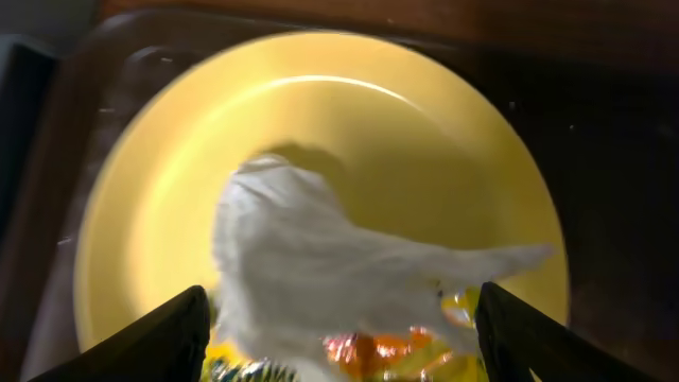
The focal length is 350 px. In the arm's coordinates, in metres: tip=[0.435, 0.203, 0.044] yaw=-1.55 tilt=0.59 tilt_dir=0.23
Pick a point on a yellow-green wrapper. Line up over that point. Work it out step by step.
Yellow-green wrapper: at (370, 356)
Spot straight below the gripper: (353, 291)
Error right in the image ≈ 0.008 m
Error up in the image ≈ -0.020 m
Image right, in the arm's axes = (cos(yaw), sin(yaw)) = (cos(-1.55), sin(-1.55)) = (0.021, -1.000)
Image up, in the arm's axes = (-sin(yaw), cos(yaw)) = (1.000, 0.021)
Move = error right × image right + error up × image up = 0.008 × (0.021, -1.000) + (-0.020) × (1.000, 0.021) = (-0.020, -0.008) m
Target = tip + move = (0.435, 0.203) + (-0.020, -0.008) = (0.415, 0.195) m
Distance to move = √((-0.020)² + (-0.008)²) = 0.022 m
Lined up to begin with (within 0.02 m)? 0.022 ≥ 0.02, so no
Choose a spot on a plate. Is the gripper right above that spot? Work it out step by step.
Plate: at (159, 191)
Spot straight below the gripper: (353, 291)
Error right in the image ≈ -0.087 m
Error up in the image ≈ 0.043 m
Image right, in the arm's axes = (cos(yaw), sin(yaw)) = (cos(-1.55), sin(-1.55)) = (0.021, -1.000)
Image up, in the arm's axes = (-sin(yaw), cos(yaw)) = (1.000, 0.021)
Move = error right × image right + error up × image up = -0.087 × (0.021, -1.000) + 0.043 × (1.000, 0.021) = (0.041, 0.088) m
Target = tip + move = (0.435, 0.203) + (0.041, 0.088) = (0.476, 0.291) m
Distance to move = √(0.041² + 0.088²) = 0.097 m
Lined up (within 0.02 m)? 0.097 ≥ 0.02, so no
